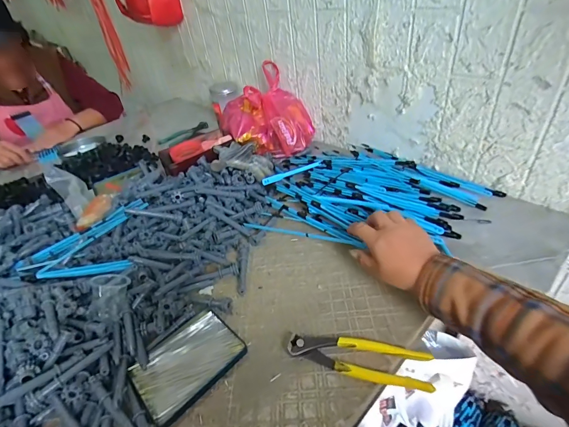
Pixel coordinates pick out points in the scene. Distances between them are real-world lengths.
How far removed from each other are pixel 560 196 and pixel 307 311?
0.44 metres

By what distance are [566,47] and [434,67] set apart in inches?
6.90

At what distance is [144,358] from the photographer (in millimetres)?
405

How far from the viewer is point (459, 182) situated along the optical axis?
60.2 cm

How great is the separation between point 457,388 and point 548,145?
49.5cm

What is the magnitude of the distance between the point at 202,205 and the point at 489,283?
0.46m

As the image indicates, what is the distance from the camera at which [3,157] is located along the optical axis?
0.90m

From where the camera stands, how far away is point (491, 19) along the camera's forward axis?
18.21 inches

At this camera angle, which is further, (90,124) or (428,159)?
(90,124)

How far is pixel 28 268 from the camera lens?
1.637 feet

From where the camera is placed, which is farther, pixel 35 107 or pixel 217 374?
pixel 35 107

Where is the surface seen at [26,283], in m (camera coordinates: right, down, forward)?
(-0.369, 0.100, 0.457)

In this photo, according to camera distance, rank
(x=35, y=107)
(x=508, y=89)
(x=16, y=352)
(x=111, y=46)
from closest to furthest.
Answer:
(x=16, y=352) → (x=508, y=89) → (x=35, y=107) → (x=111, y=46)

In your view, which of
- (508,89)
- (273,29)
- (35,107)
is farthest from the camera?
(35,107)

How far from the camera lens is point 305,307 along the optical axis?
0.46m

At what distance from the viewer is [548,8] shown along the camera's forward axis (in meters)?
0.41

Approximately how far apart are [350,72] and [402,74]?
0.12 m

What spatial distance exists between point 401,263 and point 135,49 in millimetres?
1424

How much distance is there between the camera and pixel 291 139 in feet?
2.51

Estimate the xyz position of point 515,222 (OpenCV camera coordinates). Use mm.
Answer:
(376, 15, 520)

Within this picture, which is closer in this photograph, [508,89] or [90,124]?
[508,89]

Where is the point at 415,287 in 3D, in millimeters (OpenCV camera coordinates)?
(155, 88, 379)

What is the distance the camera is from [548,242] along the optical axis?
477 mm
